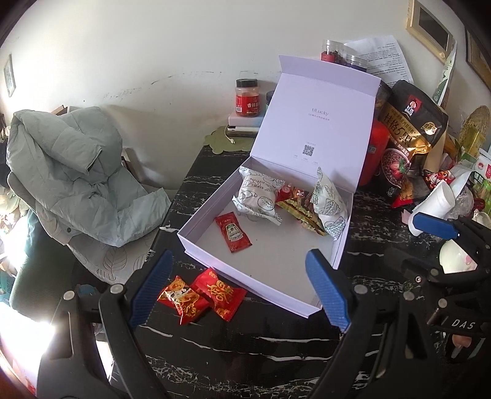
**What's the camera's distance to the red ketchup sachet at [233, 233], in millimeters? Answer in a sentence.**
The red ketchup sachet at [233, 233] is at a depth of 315 millimeters.

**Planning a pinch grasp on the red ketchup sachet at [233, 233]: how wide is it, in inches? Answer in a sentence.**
The red ketchup sachet at [233, 233] has a width of 1.3 inches.

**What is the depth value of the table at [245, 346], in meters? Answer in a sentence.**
The table at [245, 346] lies at roughly 0.197 meters from the camera.

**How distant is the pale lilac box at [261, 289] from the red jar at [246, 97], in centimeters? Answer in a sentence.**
The distance separating the red jar at [246, 97] and the pale lilac box at [261, 289] is roughly 45.7 centimeters.

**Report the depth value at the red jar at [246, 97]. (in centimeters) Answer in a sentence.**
Along the camera's viewing axis, the red jar at [246, 97] is 46.3 centimeters out.

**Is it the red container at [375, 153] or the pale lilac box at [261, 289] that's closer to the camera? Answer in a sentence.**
Of the red container at [375, 153] and the pale lilac box at [261, 289], the one in front from the camera's view is the pale lilac box.

